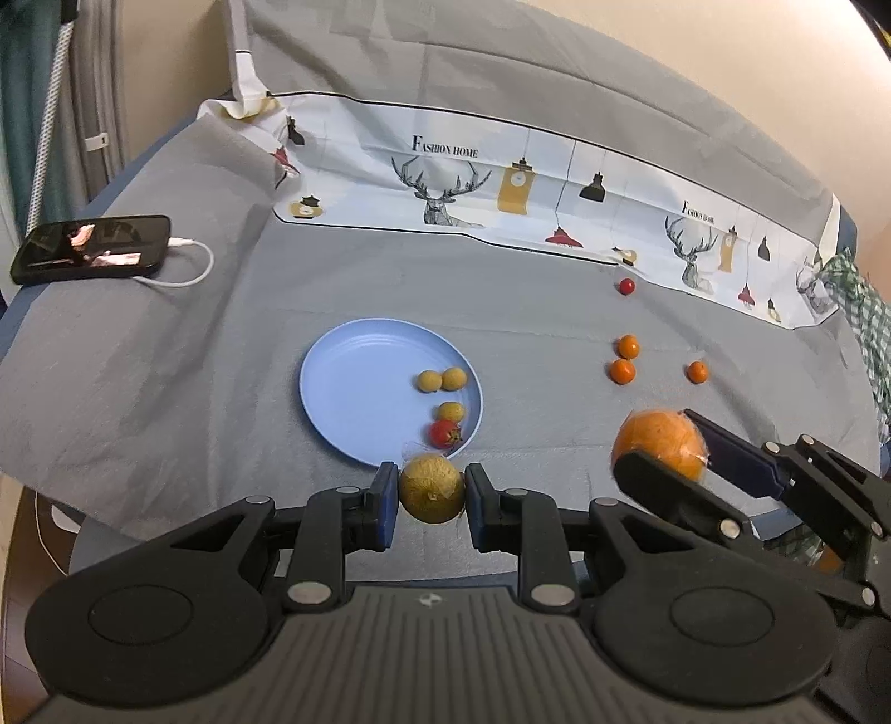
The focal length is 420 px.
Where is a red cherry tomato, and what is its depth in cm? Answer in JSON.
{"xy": [444, 433], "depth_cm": 40.8}
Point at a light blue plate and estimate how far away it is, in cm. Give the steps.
Location: (360, 395)
Edge pixels: (299, 392), (480, 392)
Apparent size = 480 - 299 = 181 px
True size: about 19.5 cm
Depth = focal length * true size / apparent size = 420 * 19.5 / 181 = 45.2 cm
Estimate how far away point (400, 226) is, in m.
0.665
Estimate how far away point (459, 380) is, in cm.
45.9
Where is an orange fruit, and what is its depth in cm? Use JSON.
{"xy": [666, 436], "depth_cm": 13.2}
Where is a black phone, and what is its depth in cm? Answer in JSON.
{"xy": [118, 247], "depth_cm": 26.5}
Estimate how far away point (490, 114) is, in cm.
63.4
